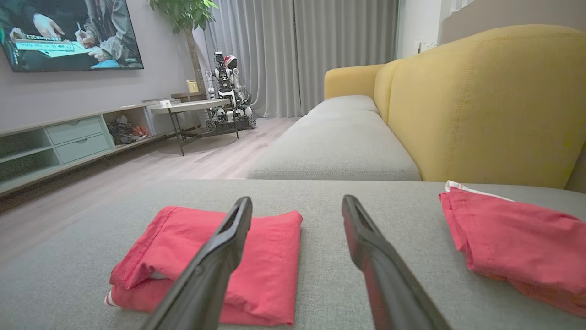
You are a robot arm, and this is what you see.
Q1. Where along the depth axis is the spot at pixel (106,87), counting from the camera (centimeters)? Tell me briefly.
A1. Somewhere near 218 cm.

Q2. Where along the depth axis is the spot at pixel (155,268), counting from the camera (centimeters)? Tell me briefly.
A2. Somewhere near 24 cm.

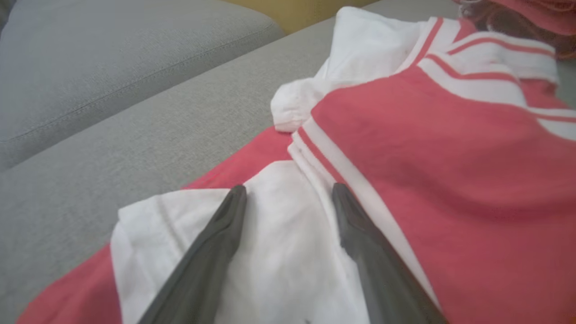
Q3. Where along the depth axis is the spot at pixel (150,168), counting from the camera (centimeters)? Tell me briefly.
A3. Somewhere near 16 cm.

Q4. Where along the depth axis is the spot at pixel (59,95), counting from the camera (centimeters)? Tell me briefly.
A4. Somewhere near 32 cm.

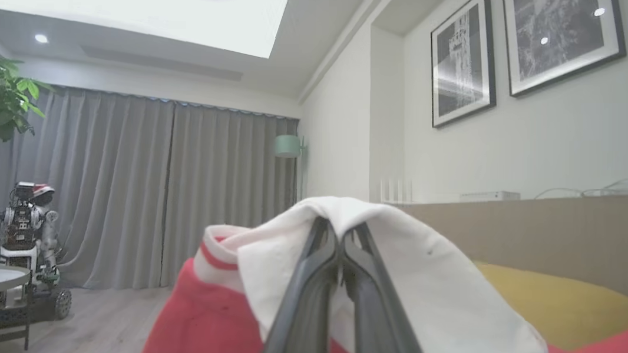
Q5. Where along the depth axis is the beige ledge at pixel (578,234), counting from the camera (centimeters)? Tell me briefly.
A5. Somewhere near 70 cm.

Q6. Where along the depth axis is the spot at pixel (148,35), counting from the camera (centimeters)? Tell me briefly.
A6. Somewhere near 263 cm.

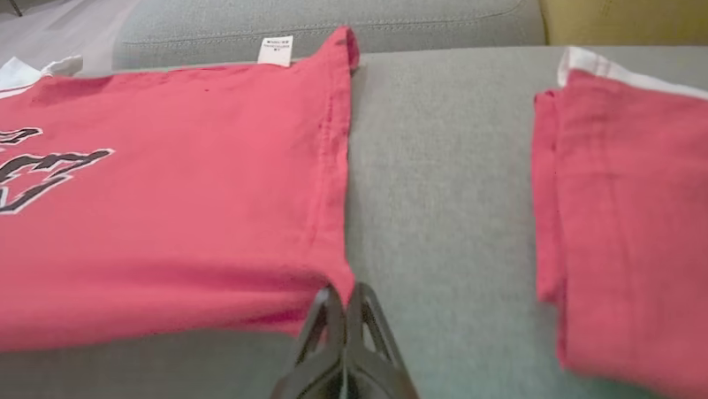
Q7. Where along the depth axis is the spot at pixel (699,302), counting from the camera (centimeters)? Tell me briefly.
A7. Somewhere near 13 cm.

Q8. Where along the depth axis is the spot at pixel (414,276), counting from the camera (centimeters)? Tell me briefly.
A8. Somewhere near 19 cm.

